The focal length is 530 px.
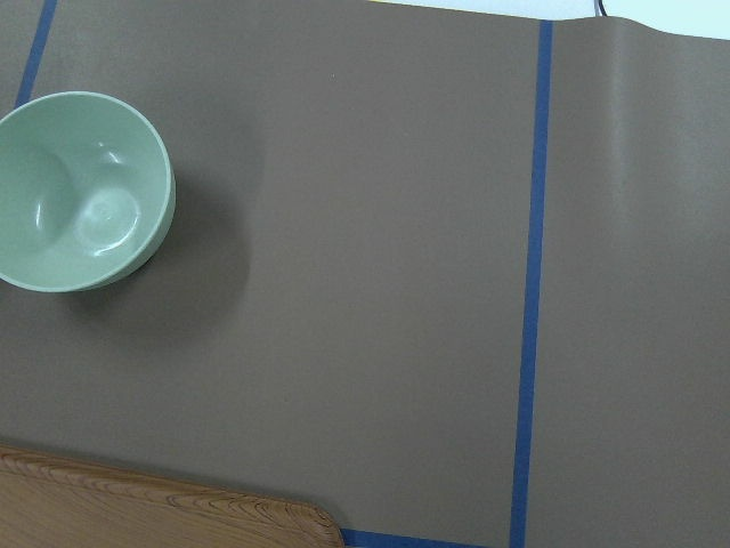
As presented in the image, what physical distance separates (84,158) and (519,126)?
322mm

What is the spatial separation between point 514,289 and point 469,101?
5.95 inches

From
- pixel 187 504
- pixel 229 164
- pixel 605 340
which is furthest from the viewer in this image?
pixel 229 164

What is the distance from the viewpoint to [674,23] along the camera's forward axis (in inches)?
17.53

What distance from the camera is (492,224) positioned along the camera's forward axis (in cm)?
38.9

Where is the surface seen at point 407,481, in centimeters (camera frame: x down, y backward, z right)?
(13.5, -35.0, 2.8)

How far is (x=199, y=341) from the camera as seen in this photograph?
0.37 meters

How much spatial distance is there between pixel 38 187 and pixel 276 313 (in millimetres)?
191

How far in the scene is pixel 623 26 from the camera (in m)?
0.42

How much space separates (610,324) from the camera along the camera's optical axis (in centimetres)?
37.3

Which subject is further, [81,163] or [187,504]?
[81,163]

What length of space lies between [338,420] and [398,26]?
30.9 centimetres

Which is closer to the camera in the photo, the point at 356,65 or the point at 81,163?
the point at 81,163

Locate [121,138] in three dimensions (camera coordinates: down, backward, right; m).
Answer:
(-0.097, -0.370, -0.170)

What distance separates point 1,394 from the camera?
0.36 metres

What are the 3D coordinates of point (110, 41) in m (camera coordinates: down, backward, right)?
(-0.189, -0.424, -0.205)

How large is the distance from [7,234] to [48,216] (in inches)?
1.25

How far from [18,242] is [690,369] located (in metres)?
0.47

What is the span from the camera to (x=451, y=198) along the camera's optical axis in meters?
0.39

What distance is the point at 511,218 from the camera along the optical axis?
39.0 centimetres

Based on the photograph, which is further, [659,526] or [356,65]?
[356,65]

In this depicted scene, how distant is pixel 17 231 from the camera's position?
1.186ft

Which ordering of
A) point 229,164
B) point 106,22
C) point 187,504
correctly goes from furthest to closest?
1. point 106,22
2. point 229,164
3. point 187,504
